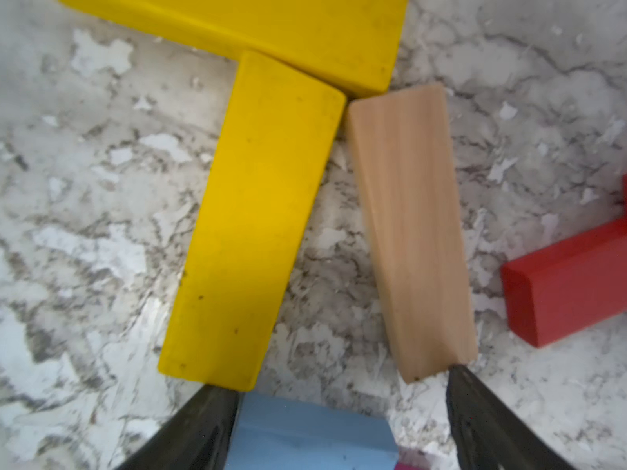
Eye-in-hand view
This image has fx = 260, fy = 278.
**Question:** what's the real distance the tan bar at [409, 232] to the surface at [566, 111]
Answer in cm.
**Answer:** They're about 8cm apart.

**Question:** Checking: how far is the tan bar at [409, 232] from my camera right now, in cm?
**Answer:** It's about 8cm away.

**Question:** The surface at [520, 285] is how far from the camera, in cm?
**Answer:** 9cm or so.

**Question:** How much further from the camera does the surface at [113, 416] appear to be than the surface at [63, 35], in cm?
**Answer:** by 2cm

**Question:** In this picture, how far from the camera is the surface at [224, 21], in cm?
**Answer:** 7cm from the camera.

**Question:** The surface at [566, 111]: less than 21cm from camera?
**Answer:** yes

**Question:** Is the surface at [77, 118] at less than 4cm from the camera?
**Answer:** no

